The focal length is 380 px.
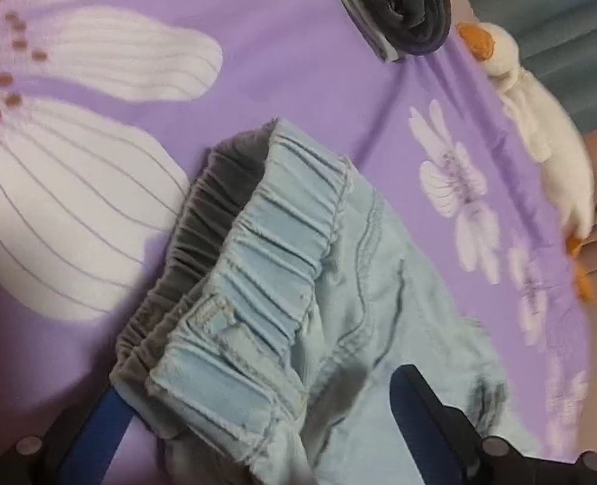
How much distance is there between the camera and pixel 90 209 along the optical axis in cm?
10.4

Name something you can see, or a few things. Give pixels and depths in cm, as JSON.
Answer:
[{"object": "purple flowered bedspread", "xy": [269, 53], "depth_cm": 20.3}, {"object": "light-blue pants", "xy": [306, 299], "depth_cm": 10.1}]

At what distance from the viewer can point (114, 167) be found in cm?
11.4

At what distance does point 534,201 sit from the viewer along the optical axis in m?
0.653

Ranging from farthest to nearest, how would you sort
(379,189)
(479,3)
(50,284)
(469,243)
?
1. (479,3)
2. (469,243)
3. (379,189)
4. (50,284)

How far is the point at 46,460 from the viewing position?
56mm

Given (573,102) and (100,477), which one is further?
(573,102)

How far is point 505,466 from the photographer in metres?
0.061

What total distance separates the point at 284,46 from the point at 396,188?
126 millimetres

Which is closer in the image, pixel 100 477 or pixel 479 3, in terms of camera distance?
pixel 100 477

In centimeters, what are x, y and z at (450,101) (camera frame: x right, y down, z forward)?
(24.6, -22.8, 54.4)

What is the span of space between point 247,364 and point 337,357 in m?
0.054

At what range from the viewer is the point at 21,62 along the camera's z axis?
3.79 inches

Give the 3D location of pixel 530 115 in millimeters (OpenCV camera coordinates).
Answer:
(564, -313, 751)

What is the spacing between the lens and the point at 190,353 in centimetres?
7.8

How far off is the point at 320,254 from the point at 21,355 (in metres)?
0.091

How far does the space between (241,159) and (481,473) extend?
4.78 inches

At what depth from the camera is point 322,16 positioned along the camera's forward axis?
277mm
